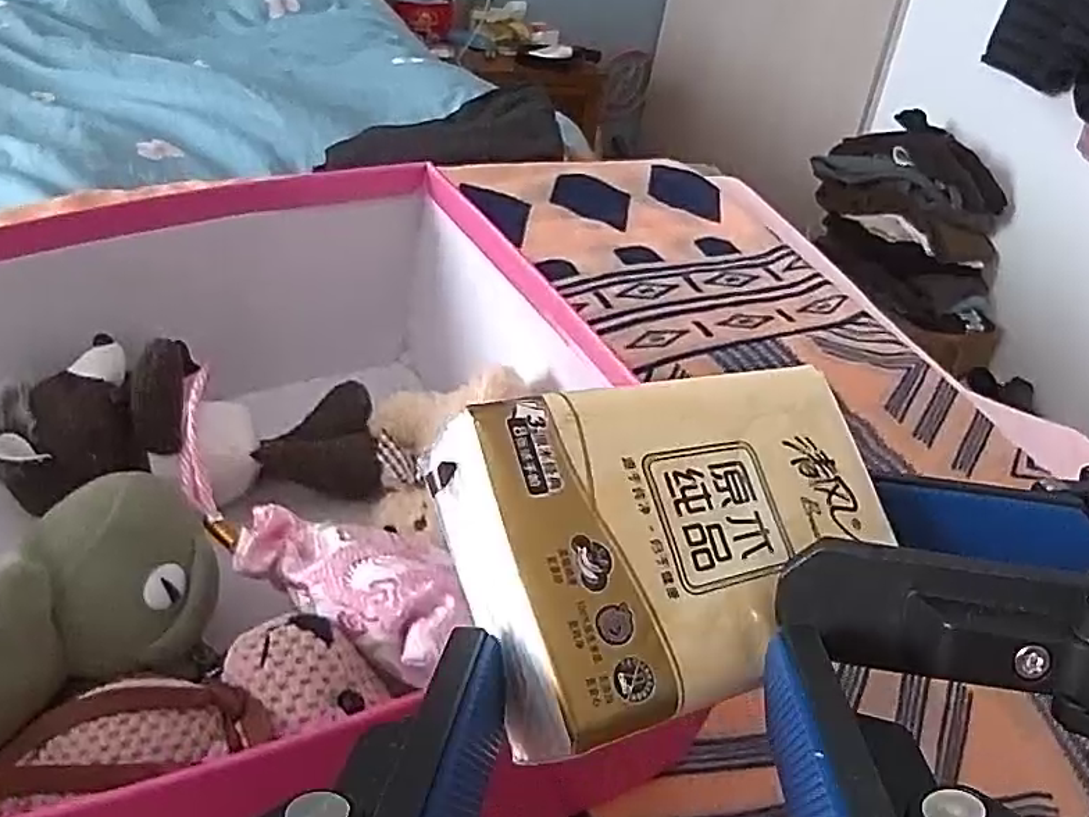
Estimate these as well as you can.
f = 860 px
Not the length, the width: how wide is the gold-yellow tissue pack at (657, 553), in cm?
4.8 cm
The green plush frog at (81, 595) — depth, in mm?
199 mm
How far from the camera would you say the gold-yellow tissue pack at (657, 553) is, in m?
0.121 m
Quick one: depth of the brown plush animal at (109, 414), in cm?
25.4 cm
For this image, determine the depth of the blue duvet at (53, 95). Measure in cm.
88.4 cm
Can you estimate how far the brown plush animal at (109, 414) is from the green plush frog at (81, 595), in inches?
3.2 in
